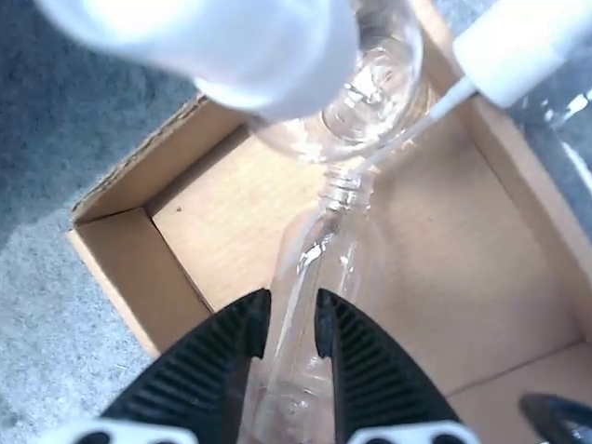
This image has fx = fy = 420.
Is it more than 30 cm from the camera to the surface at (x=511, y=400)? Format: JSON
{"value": false}
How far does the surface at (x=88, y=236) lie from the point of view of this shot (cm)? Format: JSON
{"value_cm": 17.1}
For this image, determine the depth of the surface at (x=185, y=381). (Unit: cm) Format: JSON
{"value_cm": 8.8}
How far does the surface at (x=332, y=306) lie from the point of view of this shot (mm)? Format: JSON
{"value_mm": 118}
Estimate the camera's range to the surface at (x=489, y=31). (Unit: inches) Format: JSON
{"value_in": 4.0}
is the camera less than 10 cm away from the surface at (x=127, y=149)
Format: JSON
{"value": false}
